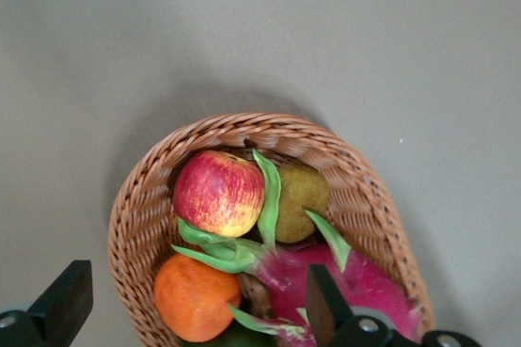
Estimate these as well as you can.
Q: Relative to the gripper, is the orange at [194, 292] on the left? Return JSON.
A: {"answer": true}
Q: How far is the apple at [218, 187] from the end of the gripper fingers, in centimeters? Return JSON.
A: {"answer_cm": 11.3}
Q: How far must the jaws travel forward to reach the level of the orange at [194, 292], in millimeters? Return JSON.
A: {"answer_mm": 127}
